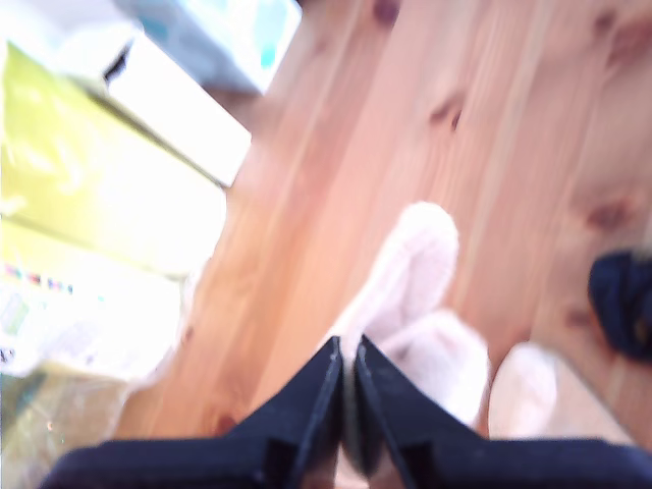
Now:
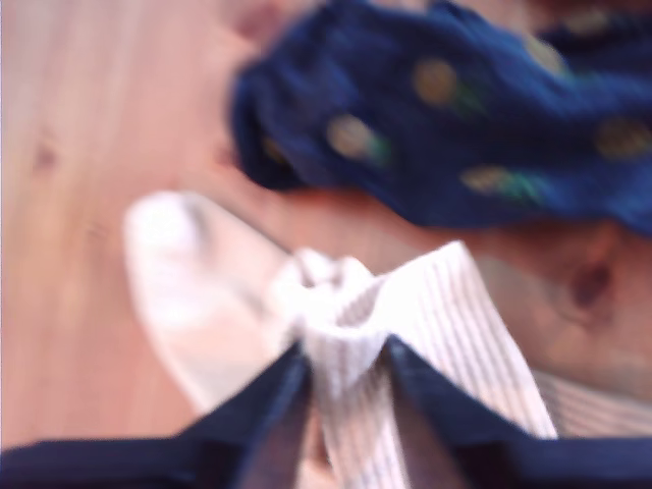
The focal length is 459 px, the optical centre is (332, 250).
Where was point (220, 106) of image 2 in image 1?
[570, 276]
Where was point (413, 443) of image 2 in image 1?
on the gripper
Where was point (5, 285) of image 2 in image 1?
hidden
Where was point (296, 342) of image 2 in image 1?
on the gripper
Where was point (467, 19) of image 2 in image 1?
out of view
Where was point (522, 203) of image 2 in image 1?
out of view
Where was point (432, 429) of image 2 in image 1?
on the gripper
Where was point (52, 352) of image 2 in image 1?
hidden
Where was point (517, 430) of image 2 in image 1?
on the gripper
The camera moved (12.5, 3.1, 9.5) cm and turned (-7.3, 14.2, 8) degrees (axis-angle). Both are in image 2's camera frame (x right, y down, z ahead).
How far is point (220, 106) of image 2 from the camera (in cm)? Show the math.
Match in image 1: (570, 276)
Lens distortion: small
With the camera's turn undone = (570, 276) rotated by (7.3, -14.2, -8) degrees = (438, 195)
Shift in x = 438 - 220 = 218 px
Pixels from centre = 438 - 332 = 106 px
Depth = (focal length * move right - pixels from centre * move ahead) / shift = (459 * 12.5 - 106 * 9.5) / 218 = (5737.5 - 1007) / 218 = 4730.5 / 218 = 21.7 cm
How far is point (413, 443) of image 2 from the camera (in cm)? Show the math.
Match in image 1: it moves with the camera, so can't triangulate
Depth by eye ~ 10.0 cm
